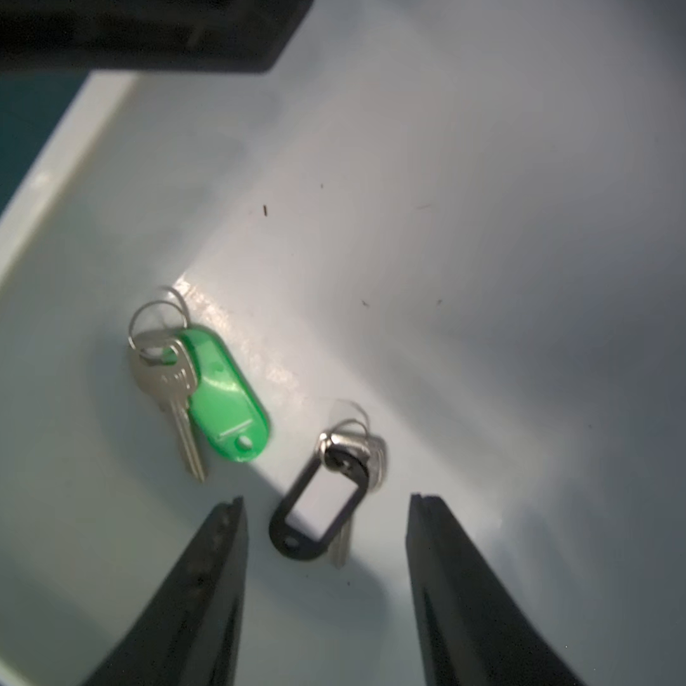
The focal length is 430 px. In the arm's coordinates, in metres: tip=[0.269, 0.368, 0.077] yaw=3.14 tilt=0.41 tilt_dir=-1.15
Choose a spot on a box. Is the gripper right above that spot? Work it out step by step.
Box: at (0, 245)
Going straight down, the gripper lands at: (359, 438)
Gap right in the image ≈ -0.055 m
Gap up in the image ≈ 0.061 m
Image right, in the arm's axes = (cos(yaw), sin(yaw)) = (cos(3.14), sin(3.14)) = (-1.000, 0.002)
Image up, in the arm's axes = (-sin(yaw), cos(yaw)) = (-0.002, -1.000)
Move = gap right × image right + gap up × image up = -0.055 × (-1.000, 0.002) + 0.061 × (-0.002, -1.000) = (0.055, -0.061) m
Goal = tip + move = (0.269, 0.368) + (0.055, -0.061) = (0.324, 0.307) m
Distance to move = √(0.055² + (-0.061)²) = 0.082 m
Lined up (within 0.02 m)? 0.082 ≥ 0.02, so no
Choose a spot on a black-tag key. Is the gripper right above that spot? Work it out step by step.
Black-tag key: at (330, 490)
Going straight down, the gripper lands at: (359, 438)
Gap right in the image ≈ -0.010 m
Gap up in the image ≈ -0.019 m
Image right, in the arm's axes = (cos(yaw), sin(yaw)) = (cos(3.14), sin(3.14)) = (-1.000, 0.002)
Image up, in the arm's axes = (-sin(yaw), cos(yaw)) = (-0.002, -1.000)
Move = gap right × image right + gap up × image up = -0.010 × (-1.000, 0.002) + (-0.019) × (-0.002, -1.000) = (0.010, 0.019) m
Goal = tip + move = (0.269, 0.368) + (0.010, 0.019) = (0.279, 0.387) m
Distance to move = √(0.010² + 0.019²) = 0.021 m
Lined up (within 0.02 m)? 0.021 ≥ 0.02, so no
